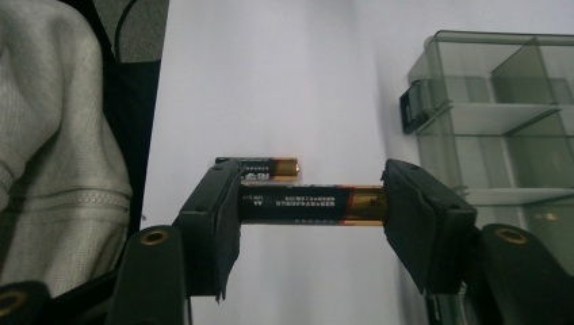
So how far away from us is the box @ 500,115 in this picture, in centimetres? 17.4
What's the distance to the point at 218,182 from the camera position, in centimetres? 8.0
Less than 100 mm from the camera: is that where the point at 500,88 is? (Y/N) N
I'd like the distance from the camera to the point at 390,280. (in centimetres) 17.2
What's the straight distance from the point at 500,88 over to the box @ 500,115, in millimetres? 46
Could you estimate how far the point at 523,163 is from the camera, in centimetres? 18.7
